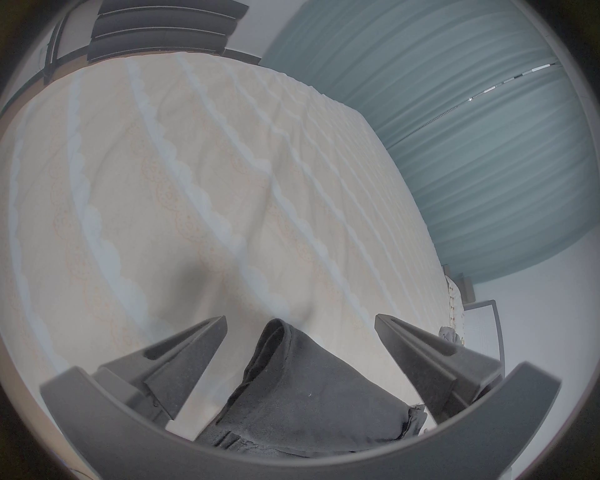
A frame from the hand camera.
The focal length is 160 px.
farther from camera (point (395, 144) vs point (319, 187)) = point (395, 144)
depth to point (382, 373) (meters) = 0.189
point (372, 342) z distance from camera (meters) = 0.194
